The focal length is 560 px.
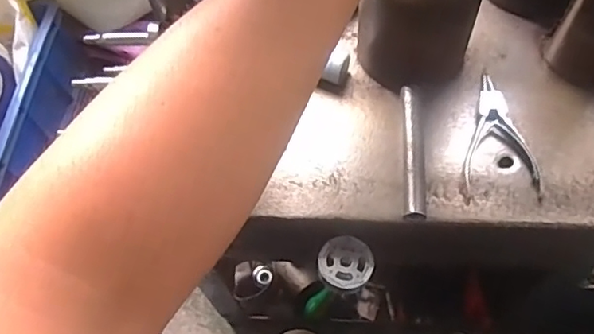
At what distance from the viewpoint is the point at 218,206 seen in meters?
0.259

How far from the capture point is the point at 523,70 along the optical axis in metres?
0.581

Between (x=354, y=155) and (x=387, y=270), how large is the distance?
1.288 feet

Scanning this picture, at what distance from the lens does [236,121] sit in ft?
0.843

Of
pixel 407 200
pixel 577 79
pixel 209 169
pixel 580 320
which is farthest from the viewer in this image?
pixel 580 320

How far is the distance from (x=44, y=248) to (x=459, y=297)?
0.742 meters

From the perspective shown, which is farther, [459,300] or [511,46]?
[459,300]

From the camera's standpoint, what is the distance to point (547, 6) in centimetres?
58.6

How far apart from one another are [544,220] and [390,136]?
0.525ft

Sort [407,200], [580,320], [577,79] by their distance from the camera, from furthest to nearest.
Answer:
[580,320]
[577,79]
[407,200]

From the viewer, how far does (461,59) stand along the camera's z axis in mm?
573

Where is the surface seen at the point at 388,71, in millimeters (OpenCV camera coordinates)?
(92, -97, 564)

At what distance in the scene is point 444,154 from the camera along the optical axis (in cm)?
53.5

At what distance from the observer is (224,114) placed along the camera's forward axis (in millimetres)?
253

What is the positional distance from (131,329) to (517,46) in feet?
1.677

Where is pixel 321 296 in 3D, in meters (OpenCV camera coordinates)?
(0.037, 0.199, 0.854)

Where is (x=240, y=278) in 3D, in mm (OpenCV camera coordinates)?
(-92, 183, 910)

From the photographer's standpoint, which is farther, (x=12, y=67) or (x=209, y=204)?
(x=12, y=67)

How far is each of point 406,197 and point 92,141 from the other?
32.4 centimetres

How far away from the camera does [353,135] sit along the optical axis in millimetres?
554

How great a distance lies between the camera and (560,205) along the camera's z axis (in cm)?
50.6

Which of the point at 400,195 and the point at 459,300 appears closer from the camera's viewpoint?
the point at 400,195

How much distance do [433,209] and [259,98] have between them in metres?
0.301
